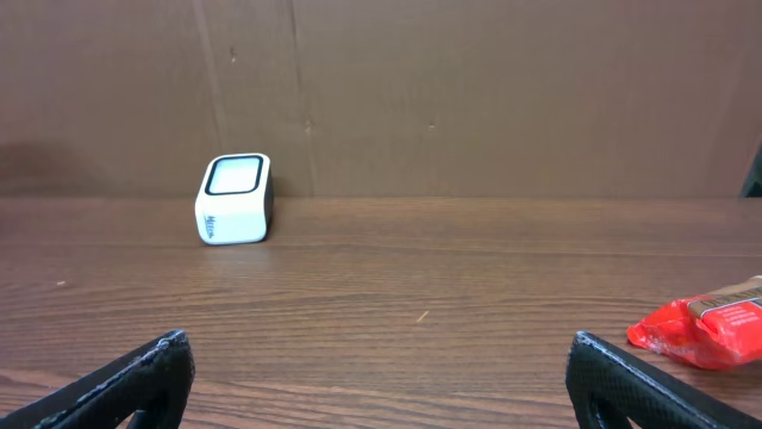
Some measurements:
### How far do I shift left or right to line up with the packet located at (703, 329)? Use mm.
right 233

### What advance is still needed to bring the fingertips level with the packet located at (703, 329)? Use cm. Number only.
14.6

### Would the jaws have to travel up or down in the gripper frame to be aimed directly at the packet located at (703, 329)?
down

